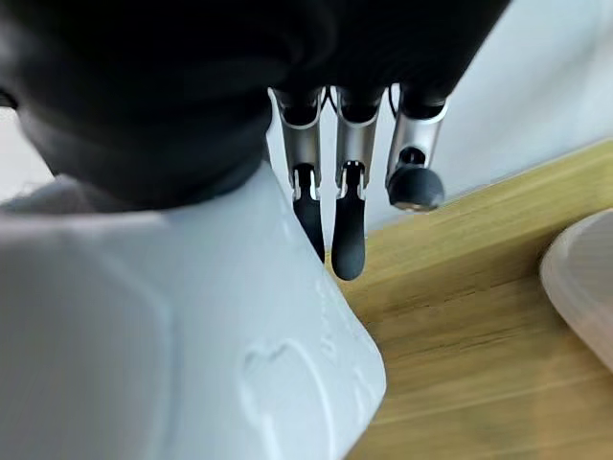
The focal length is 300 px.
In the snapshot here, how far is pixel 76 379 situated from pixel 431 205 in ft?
0.313

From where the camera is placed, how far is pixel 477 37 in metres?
0.059

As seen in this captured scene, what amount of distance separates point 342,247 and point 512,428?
4.40 inches

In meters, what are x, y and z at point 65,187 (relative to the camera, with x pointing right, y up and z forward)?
(-0.042, 0.011, 0.055)

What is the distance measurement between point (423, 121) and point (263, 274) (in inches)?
2.80

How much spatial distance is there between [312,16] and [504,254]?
22.7cm

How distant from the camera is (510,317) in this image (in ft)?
0.656

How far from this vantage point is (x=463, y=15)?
0.175 ft

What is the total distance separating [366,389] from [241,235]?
0.060 metres

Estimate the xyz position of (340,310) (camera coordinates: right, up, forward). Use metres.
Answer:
(0.014, -0.019, 0.089)

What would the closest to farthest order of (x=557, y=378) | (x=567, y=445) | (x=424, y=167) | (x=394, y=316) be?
1. (x=424, y=167)
2. (x=567, y=445)
3. (x=557, y=378)
4. (x=394, y=316)

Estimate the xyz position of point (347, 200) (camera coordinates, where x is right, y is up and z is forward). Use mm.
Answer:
(24, 21, 138)

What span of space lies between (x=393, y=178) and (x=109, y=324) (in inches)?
3.47

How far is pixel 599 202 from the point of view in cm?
19.7

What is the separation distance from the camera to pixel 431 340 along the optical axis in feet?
0.695

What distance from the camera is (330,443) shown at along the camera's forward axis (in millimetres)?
71

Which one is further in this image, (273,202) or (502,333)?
(502,333)

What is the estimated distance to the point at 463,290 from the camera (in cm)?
22.6

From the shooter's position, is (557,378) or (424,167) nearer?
(424,167)

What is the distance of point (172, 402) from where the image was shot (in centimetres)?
4.7

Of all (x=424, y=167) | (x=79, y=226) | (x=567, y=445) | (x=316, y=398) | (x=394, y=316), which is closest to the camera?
(x=79, y=226)

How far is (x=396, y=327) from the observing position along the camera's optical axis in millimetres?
238

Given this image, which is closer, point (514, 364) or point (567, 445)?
point (567, 445)
